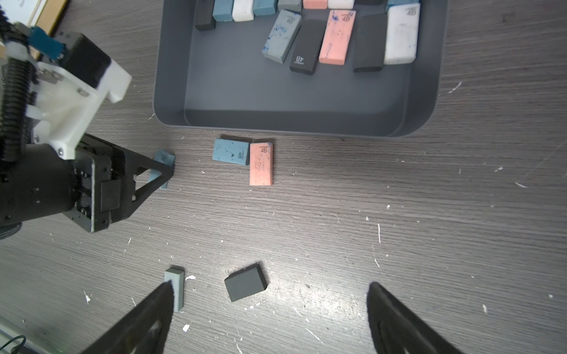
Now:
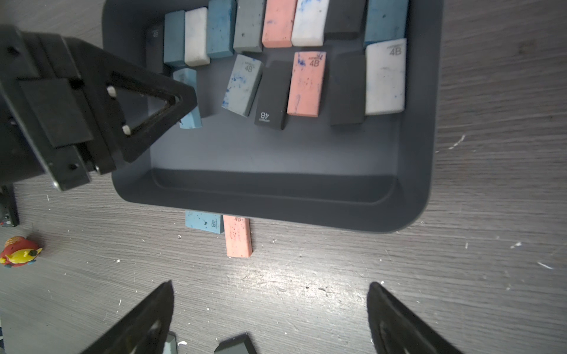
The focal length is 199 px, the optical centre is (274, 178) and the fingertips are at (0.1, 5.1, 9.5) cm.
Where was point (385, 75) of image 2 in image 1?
[402, 29]
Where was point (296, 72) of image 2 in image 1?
[330, 25]
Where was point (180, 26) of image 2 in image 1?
out of view
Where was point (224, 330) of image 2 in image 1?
[236, 260]
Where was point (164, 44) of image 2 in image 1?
[215, 0]
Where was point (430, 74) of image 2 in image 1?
[438, 31]
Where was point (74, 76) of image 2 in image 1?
out of view
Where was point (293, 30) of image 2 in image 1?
out of view
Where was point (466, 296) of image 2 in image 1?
[458, 214]
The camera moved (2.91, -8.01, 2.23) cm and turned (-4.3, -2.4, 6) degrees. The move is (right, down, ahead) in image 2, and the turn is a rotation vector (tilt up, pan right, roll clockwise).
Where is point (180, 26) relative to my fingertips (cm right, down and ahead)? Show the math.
Match in image 1: out of view, so can't triangulate
Estimated depth ≈ 19.3 cm
Right of the camera ≈ -9.1 cm
Down from the camera ≈ -13.7 cm
Offset = (right, down, depth) − fingertips = (-9.1, -13.7, 19.3) − (0.1, 5.1, 9.5) = (-9.2, -18.8, 9.8) cm
Between the fingers? no
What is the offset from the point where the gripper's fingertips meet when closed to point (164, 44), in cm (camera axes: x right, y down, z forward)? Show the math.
Match in image 1: (215, 0)
Lens distortion: small, but non-square pixels can throw off triangulation
Estimated depth ≈ 20.1 cm
Right of the camera ≈ -11.1 cm
Down from the camera ≈ -12.6 cm
Offset = (right, down, depth) − fingertips = (-11.1, -12.6, 20.1) − (0.1, 5.1, 9.5) = (-11.2, -17.7, 10.6) cm
Between the fingers? no
